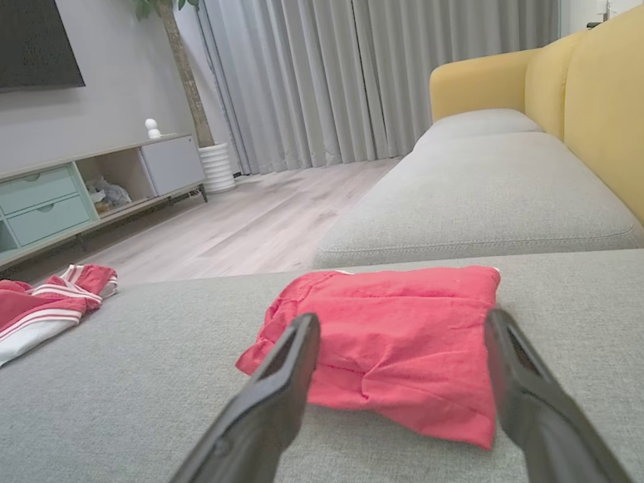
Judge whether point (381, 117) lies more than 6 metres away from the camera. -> no
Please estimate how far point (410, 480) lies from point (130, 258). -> 2.27 metres
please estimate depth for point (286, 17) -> 3.81 metres
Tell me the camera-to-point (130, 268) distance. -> 2.10 metres
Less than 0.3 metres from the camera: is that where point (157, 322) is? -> no
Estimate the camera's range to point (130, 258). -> 2.24 metres
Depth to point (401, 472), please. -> 0.20 metres
